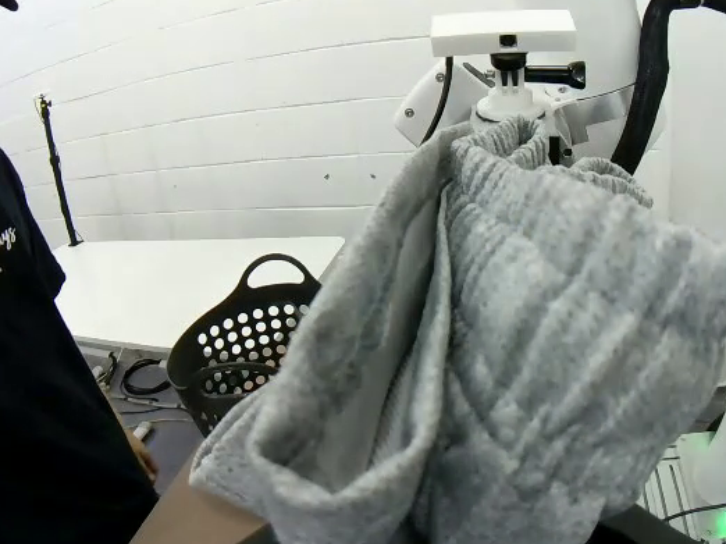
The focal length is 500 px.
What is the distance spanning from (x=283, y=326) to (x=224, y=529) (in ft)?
0.96

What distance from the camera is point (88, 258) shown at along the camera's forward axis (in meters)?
1.50

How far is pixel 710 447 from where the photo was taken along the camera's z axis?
62.7 centimetres

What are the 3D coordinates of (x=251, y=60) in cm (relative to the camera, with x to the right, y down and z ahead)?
(-40.9, -75.4, 167.0)

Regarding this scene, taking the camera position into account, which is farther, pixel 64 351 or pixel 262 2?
pixel 262 2

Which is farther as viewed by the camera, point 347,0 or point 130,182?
point 130,182

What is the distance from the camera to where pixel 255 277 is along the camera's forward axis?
3.969ft

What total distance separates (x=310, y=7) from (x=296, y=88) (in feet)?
0.95

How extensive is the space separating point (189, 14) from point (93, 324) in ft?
4.00

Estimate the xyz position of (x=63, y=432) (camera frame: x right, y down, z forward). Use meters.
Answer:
(-0.361, 0.193, 0.509)

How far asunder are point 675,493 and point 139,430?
2046 mm

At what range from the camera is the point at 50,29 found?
1772 mm

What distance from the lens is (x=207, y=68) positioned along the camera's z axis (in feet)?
5.63

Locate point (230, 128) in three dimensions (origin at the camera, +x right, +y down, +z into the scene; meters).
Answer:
(-0.500, -0.531, 1.787)

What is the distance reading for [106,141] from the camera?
194.1cm

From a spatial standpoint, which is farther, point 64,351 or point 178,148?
point 178,148

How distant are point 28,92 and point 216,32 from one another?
3.637 feet

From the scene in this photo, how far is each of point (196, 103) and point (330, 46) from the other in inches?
22.44

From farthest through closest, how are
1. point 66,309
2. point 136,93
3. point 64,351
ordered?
point 136,93 → point 66,309 → point 64,351

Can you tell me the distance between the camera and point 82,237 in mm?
2200

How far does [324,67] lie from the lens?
1622 millimetres

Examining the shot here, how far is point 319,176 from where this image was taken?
1.77m

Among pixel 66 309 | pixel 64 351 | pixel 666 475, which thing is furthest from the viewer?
pixel 66 309
